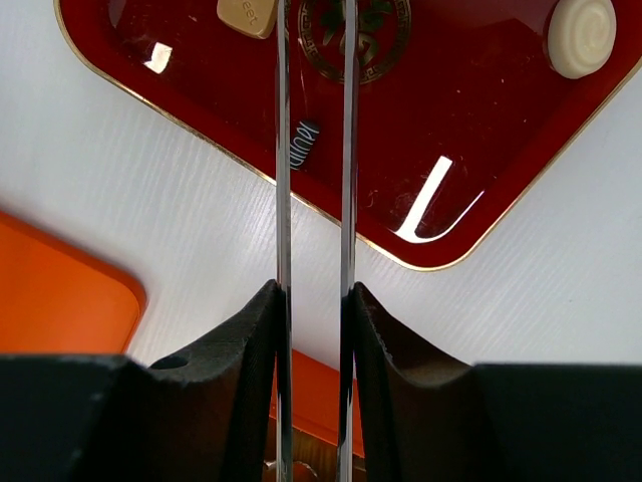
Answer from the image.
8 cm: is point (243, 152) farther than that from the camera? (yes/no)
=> yes
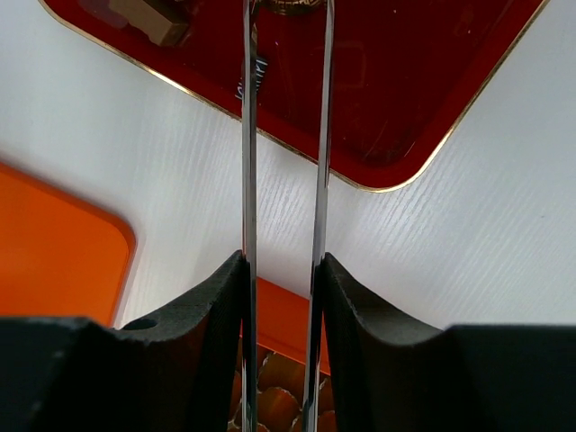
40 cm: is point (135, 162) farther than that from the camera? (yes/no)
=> no
